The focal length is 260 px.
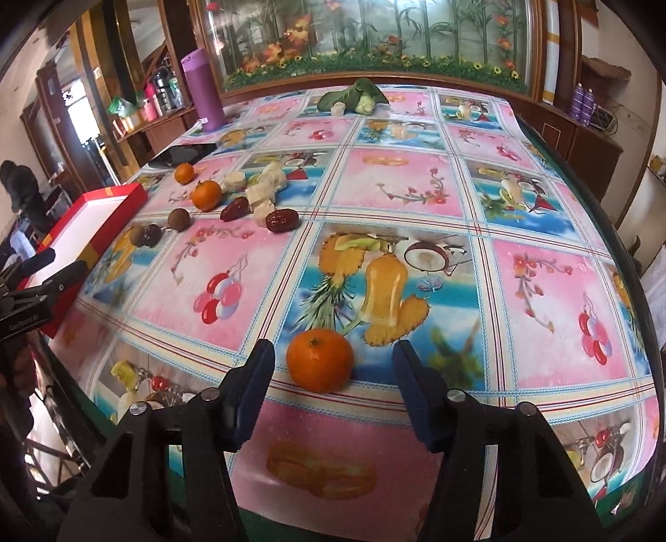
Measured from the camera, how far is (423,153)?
28.8 centimetres

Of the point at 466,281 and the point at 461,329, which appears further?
the point at 466,281

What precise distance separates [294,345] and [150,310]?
14.6cm

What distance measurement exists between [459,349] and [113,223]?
1.351 feet

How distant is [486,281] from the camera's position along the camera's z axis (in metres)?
0.160

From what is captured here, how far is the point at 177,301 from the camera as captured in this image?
0.178 meters

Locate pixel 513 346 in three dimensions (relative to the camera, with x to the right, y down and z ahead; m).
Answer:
(0.111, 0.046, 0.126)

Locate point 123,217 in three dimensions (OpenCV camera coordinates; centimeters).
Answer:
(-29.8, -7.8, 27.1)

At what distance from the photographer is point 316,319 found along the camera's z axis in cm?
15.7

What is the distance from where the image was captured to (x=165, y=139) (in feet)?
4.242

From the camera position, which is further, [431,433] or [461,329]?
[461,329]

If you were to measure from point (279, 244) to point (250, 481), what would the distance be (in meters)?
0.170

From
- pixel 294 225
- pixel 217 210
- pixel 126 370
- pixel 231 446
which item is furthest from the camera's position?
pixel 217 210

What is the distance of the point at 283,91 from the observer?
1.125 metres

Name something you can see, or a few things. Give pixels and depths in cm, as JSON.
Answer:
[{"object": "orange", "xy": [320, 360], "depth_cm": 10.9}]

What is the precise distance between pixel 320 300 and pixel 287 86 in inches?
54.46

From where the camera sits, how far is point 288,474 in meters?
0.095

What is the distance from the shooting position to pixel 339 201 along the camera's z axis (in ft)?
0.773
